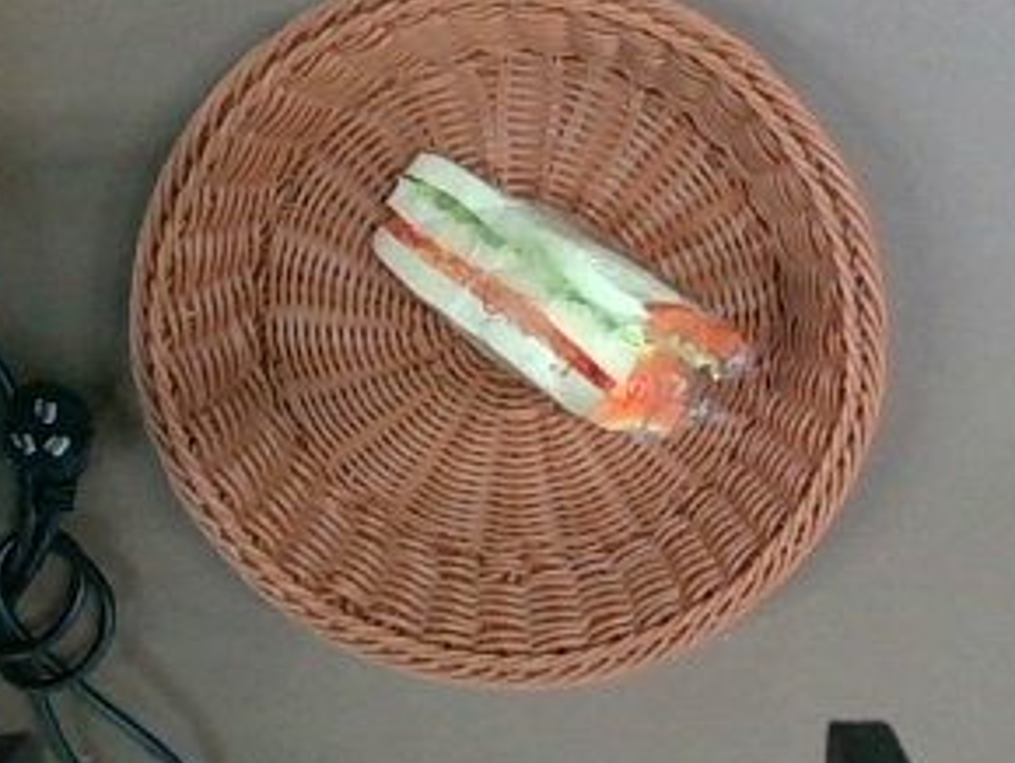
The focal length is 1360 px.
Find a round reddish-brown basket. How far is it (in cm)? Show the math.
Pixel: (288, 435)
Opposite edges: (130, 302), (884, 350)
Apparent span = √((884 − 130)² + (350 − 302)²) = 756 px
Actual span ≈ 29.3 cm
Distance from the camera = focal length × actual span ÷ apparent span = 1360 × 29.3 ÷ 756 = 52.7 cm
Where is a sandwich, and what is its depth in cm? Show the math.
Pixel: (558, 292)
Opposite edges: (508, 362), (592, 241)
Apparent span = √((592 − 508)² + (362 − 241)²) = 147 px
Actual span ≈ 5.2 cm
Distance from the camera = focal length × actual span ÷ apparent span = 1360 × 5.2 ÷ 147 = 48.1 cm
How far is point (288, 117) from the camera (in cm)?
53.2
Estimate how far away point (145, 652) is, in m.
0.612
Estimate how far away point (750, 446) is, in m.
0.570
